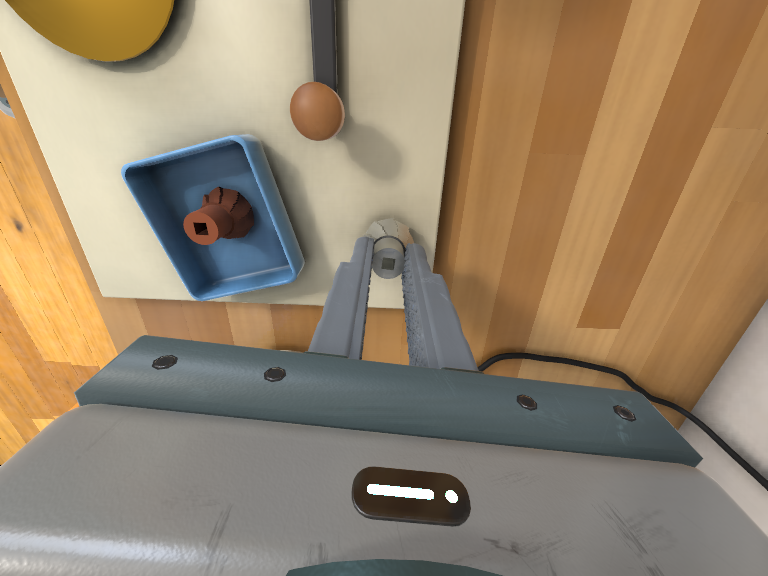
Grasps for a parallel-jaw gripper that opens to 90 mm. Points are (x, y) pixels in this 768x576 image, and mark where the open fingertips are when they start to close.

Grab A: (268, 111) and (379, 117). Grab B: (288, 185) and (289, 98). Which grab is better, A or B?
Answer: A

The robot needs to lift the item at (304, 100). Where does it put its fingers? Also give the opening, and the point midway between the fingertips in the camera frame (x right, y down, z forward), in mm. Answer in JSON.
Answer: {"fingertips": [[321, 158], [327, 64]], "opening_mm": 50, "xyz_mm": [-36, -105, 191]}

